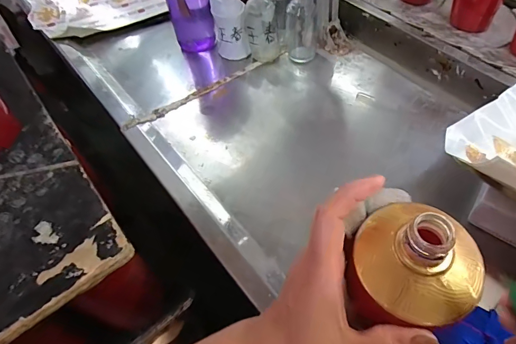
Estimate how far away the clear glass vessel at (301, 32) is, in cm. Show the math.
Edges: (299, 0), (302, 64)
True size: about 11.1 cm
Apparent size = sqrt((302 - 299)^2 + (64 - 0)^2) = 64 px
Focal length: about 350 px
Depth = focal length * true size / apparent size = 350 * 11.1 / 64 = 60.7 cm
